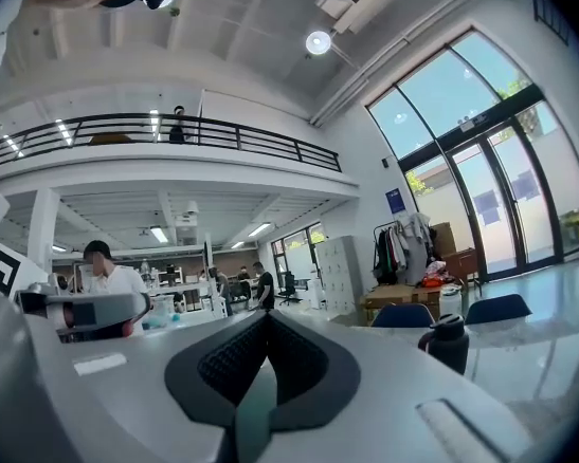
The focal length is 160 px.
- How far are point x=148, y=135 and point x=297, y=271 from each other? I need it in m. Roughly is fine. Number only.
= 5.3
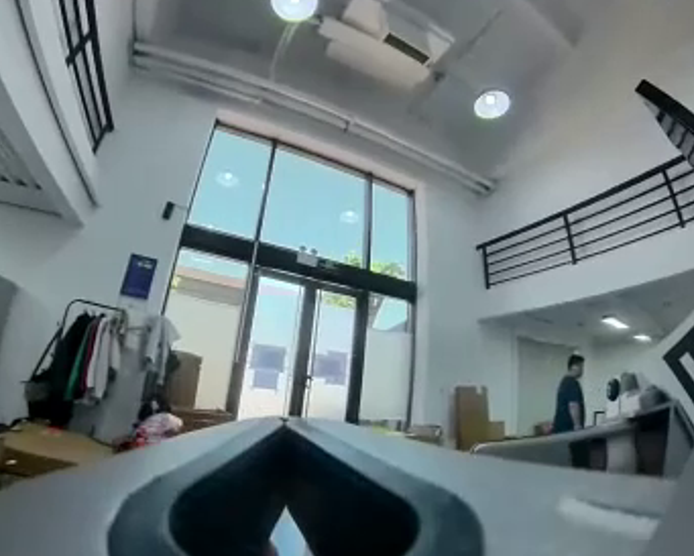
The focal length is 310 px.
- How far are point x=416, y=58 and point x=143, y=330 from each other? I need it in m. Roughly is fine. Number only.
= 3.9
